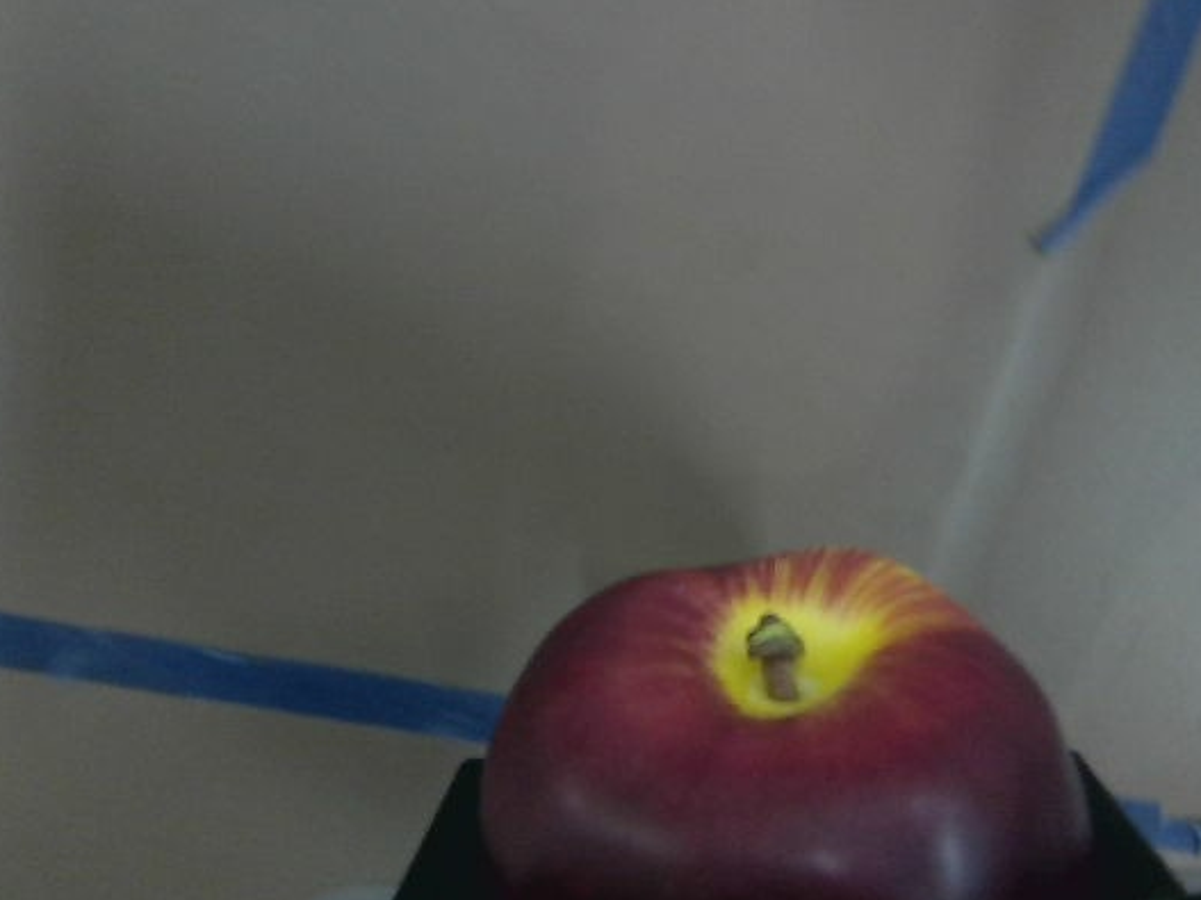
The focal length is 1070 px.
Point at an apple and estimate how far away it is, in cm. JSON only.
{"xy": [775, 755], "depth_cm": 12.5}
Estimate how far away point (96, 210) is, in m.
0.151
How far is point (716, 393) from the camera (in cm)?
16.9
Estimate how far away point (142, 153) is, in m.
0.149
